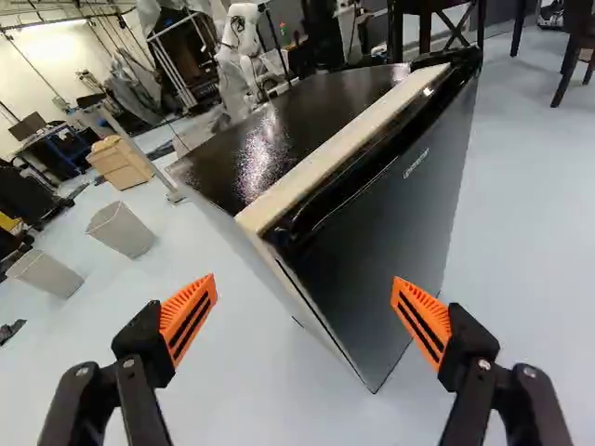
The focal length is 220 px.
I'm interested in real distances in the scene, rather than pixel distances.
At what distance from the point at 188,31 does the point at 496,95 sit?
501.9 cm

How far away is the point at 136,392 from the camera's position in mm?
89

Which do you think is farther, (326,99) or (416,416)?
(416,416)

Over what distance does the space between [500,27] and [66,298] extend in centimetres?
538.9

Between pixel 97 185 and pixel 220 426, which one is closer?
pixel 220 426

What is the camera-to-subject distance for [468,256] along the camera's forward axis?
2.996 ft

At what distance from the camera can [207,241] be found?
1.563 m

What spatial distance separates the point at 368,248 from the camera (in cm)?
30.9

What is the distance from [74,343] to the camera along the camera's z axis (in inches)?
50.65

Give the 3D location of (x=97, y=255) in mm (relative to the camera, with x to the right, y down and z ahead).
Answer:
(-1886, 214, 1960)

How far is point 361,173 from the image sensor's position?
25.4cm

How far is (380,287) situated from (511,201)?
3.550 ft

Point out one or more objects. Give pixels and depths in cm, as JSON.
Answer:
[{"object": "fridge", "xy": [395, 223], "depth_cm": 33.7}]

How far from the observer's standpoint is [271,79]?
2.176 m

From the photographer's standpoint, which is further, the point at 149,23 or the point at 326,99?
the point at 149,23

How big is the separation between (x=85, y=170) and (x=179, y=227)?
17.652 feet

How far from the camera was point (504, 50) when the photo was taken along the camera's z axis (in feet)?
7.539

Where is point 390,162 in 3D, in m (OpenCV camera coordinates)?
(0.101, -0.085, 0.270)
